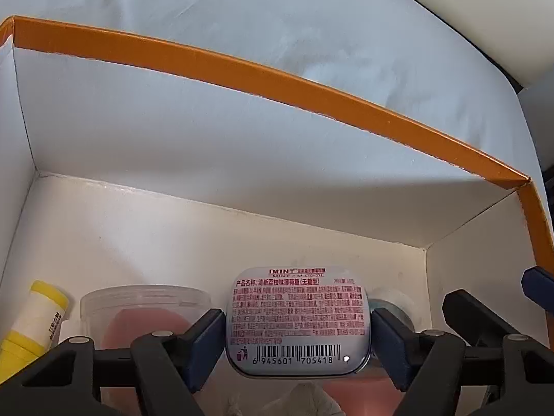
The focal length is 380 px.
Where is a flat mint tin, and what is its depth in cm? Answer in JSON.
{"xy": [298, 320], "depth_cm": 13.1}
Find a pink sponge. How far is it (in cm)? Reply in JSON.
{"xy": [134, 314], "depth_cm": 15.1}
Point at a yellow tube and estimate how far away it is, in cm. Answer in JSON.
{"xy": [37, 320], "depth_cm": 14.9}
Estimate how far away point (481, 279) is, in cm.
24.0
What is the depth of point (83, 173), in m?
0.206
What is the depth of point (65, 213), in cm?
19.9
